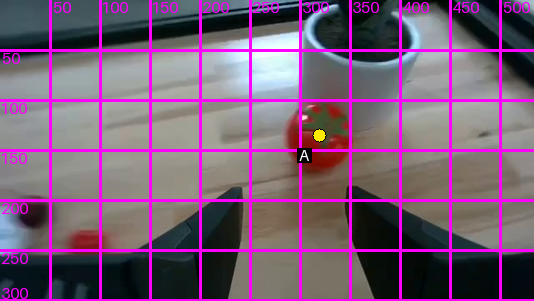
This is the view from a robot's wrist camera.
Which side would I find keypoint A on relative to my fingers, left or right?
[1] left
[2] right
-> 2
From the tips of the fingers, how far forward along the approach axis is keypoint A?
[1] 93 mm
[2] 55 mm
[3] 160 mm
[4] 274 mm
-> 1
